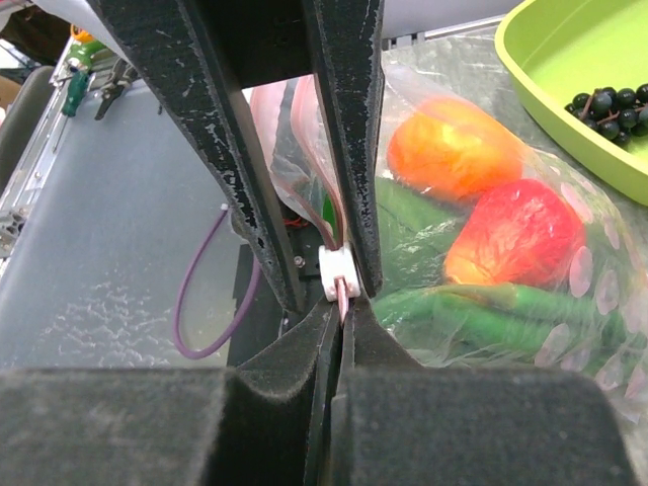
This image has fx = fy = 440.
Operator: What's the camera's distance to point (501, 116)?
Robot: Roughly 0.471 m from the viewpoint.
Operator: How far apart, point to point, are point (141, 201) and point (107, 174)?
Robot: About 0.101 m.
Operator: Depth check: which is nearer the camera, point (245, 157) or point (42, 53)?
Robot: The nearer one is point (245, 157).
Operator: Is point (196, 358) further back in the scene than point (107, 174)?
Robot: Nope.
